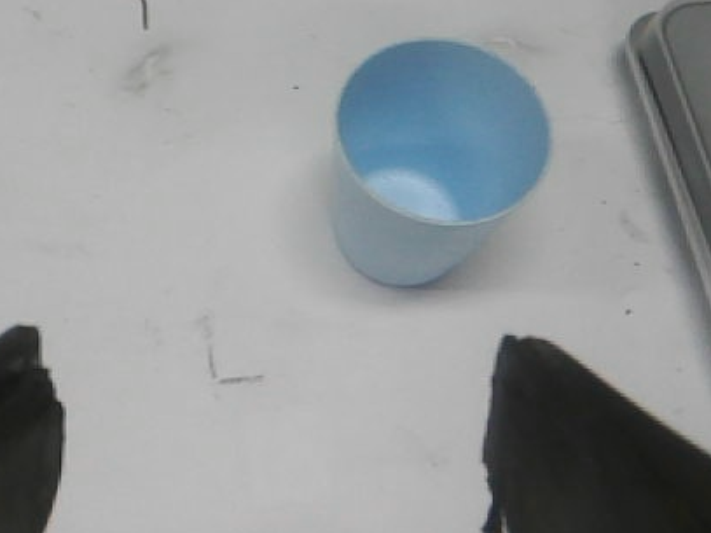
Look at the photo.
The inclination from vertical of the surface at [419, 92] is 9 deg.
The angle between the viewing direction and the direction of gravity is 25 deg.
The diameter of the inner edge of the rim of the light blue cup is 2.9 in.
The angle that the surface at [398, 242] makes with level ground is 82 deg.
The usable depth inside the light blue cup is 3.0 in.
